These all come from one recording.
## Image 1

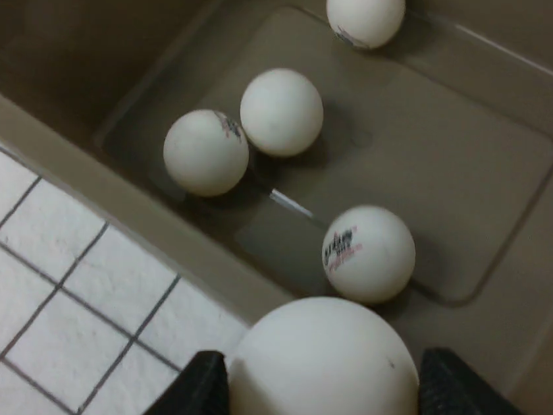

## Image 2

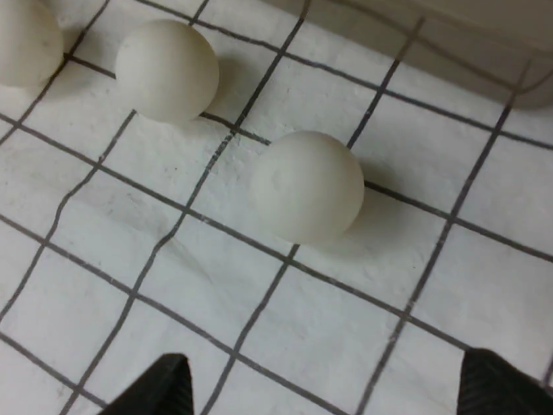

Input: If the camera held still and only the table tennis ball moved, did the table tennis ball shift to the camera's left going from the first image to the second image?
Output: yes
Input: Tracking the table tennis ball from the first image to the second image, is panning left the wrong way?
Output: no
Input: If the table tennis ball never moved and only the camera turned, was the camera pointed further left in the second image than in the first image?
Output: no
